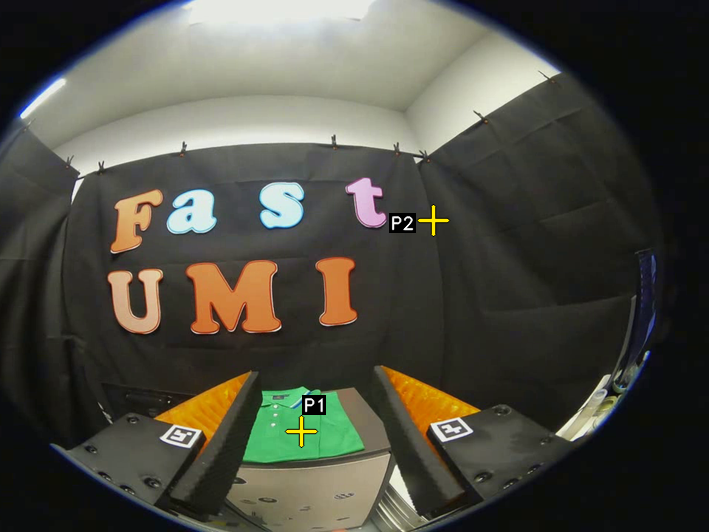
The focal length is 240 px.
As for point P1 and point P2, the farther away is point P2.
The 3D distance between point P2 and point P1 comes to 57.7 inches.
